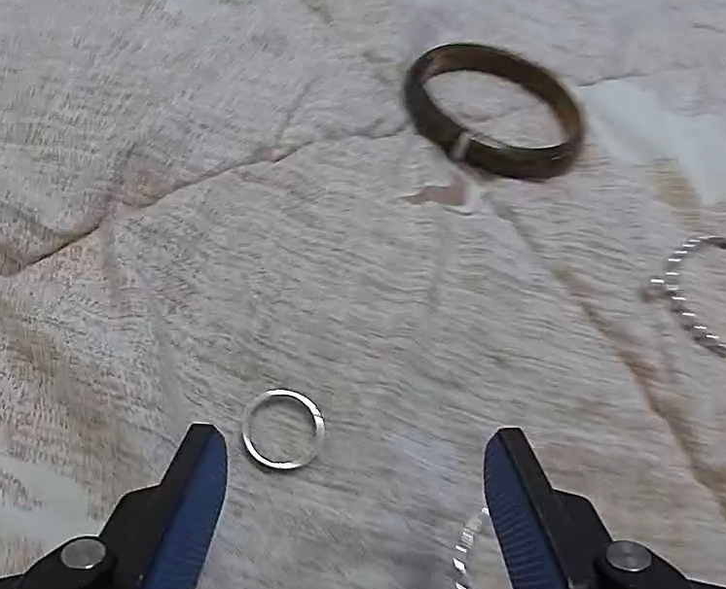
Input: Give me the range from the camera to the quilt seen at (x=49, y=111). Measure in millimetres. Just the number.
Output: 170
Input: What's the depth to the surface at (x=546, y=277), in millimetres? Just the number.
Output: 186
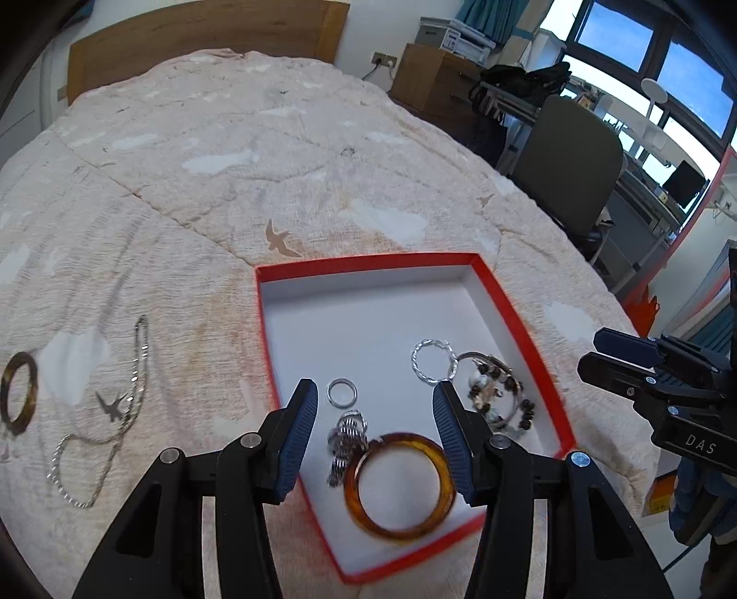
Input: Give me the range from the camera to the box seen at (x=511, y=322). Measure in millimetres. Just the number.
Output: 237
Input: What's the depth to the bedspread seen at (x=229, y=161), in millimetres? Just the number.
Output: 328
